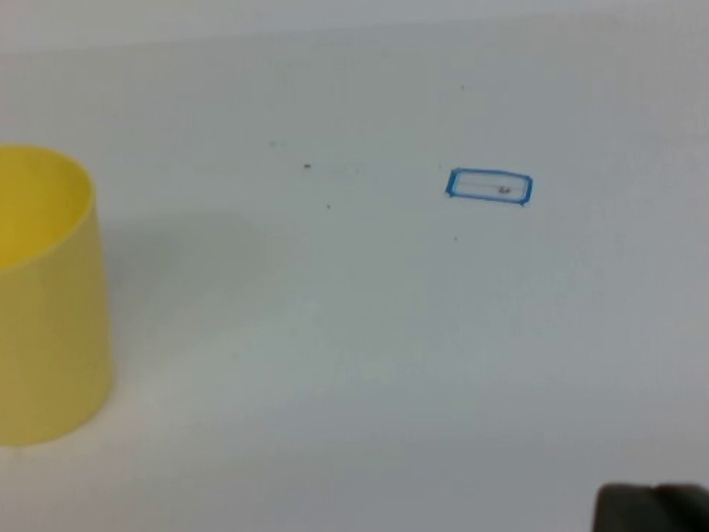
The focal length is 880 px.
How much extra distance from the camera does the spot at pixel column 103, row 200 have compared with the spot at pixel column 270, row 471 in centimeters? Number only.
12.6
I want the one farther from the camera, the spot at pixel column 659, row 372 or the spot at pixel column 664, row 59.
spot at pixel column 664, row 59
The spot at pixel column 279, row 314 nearer to the lens than the spot at pixel column 432, row 43? Write 1 for yes and 0 for no.
1
distance from camera to the spot at pixel column 79, row 478 in centimeters? Number only.
30.6
